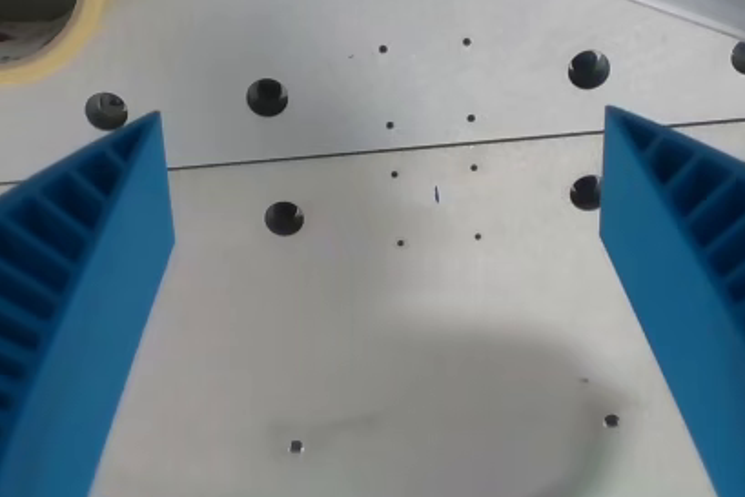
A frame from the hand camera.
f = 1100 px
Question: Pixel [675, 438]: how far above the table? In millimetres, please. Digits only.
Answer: 0

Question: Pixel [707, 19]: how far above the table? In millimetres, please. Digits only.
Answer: 17

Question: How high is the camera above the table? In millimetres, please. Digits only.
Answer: 444

